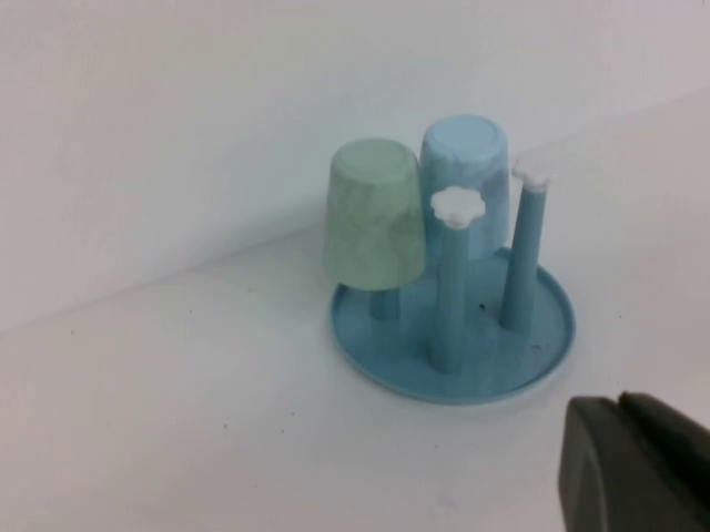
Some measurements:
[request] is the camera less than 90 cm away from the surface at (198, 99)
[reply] yes
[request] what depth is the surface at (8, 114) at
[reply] 47.0 cm
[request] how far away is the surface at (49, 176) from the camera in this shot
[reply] 51.0 cm
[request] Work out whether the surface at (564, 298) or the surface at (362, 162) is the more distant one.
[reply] the surface at (564, 298)
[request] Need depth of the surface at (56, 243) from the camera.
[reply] 54.2 cm
